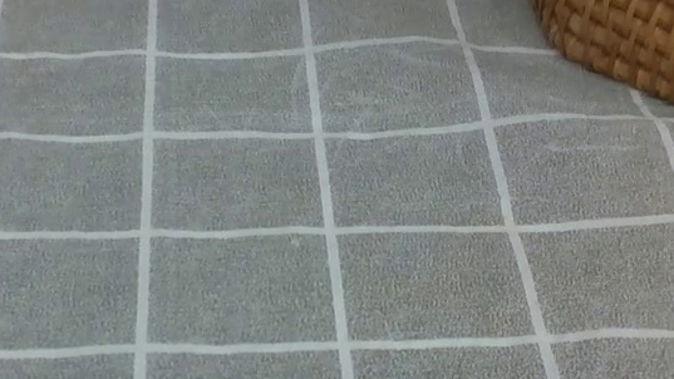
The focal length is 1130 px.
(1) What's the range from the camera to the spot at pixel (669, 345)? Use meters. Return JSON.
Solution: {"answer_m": 0.270}
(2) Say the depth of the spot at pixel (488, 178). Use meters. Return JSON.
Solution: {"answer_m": 0.310}
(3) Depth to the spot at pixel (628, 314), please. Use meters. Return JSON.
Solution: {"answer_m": 0.277}
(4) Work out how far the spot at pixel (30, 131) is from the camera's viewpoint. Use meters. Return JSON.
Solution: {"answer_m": 0.313}
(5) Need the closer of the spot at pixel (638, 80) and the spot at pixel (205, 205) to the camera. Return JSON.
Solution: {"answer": "spot at pixel (205, 205)"}
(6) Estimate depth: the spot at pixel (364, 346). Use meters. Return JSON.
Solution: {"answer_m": 0.264}
